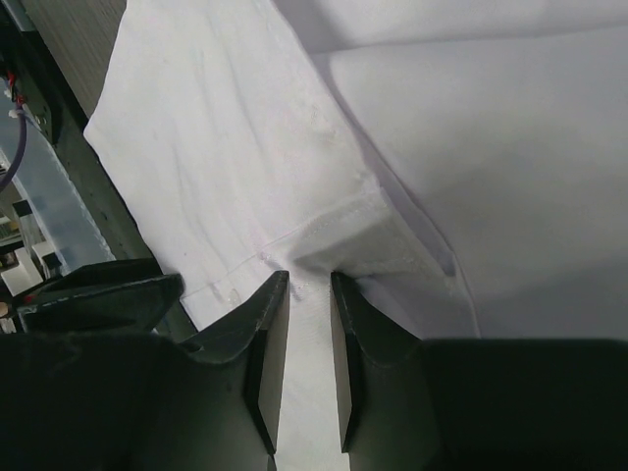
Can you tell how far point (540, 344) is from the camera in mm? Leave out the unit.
35
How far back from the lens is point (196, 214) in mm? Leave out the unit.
206
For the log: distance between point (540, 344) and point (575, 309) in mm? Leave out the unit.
76
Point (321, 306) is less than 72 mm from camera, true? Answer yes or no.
No
